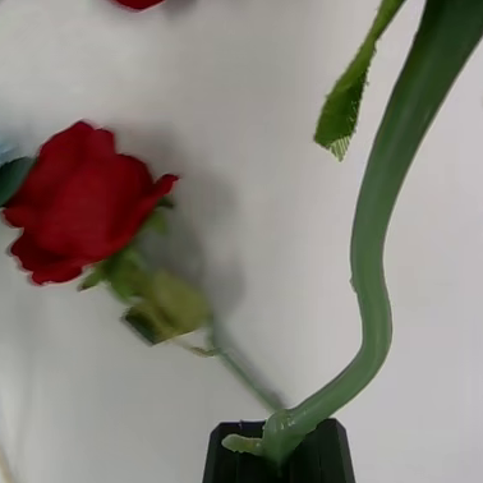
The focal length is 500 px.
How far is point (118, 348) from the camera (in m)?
0.319
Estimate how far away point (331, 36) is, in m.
0.249
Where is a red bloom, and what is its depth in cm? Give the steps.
Pixel: (77, 199)
Endpoints: (27, 268), (117, 154)
Span in the image = √((117 - 27)² + (268 - 154)²) = 145 px
Physical span ≈ 6.9 cm
Depth = focal length · physical span / span in the image = 500 · 6.9 / 145 = 23.8 cm
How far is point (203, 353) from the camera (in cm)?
30.7
